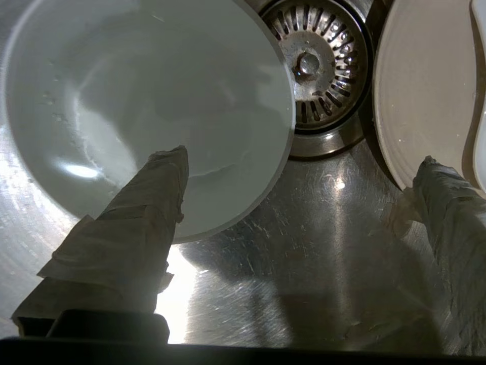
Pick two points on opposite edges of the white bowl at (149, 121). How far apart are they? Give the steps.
Actual size ≈ 12.5 cm
Edge pixels: (8, 121), (294, 121)
Apparent size = 294 - 8 = 286 px
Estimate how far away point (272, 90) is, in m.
0.160
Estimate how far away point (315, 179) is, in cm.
22.6
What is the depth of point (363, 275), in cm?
24.2
